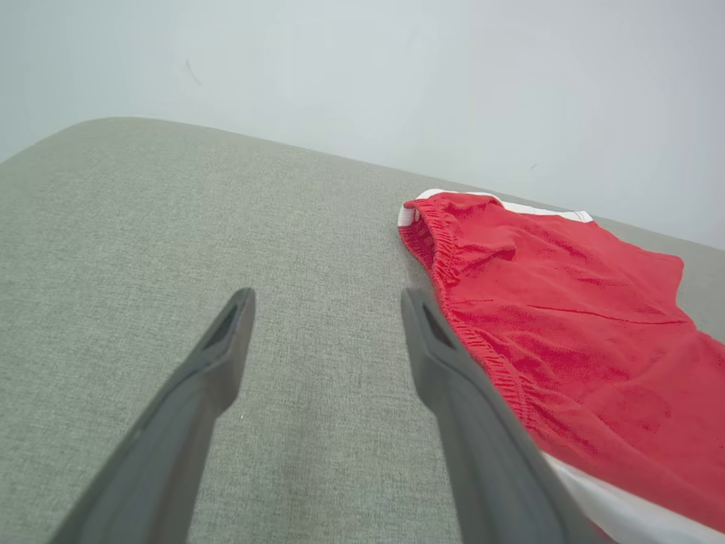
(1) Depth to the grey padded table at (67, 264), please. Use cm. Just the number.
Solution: 20.3
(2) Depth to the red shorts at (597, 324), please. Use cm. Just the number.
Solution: 26.0
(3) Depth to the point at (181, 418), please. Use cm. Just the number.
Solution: 6.5
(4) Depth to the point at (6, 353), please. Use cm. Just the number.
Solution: 15.8
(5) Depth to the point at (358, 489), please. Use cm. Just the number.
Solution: 16.5
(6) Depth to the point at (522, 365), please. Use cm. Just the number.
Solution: 21.5
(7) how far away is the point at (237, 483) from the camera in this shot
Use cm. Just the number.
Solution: 15.3
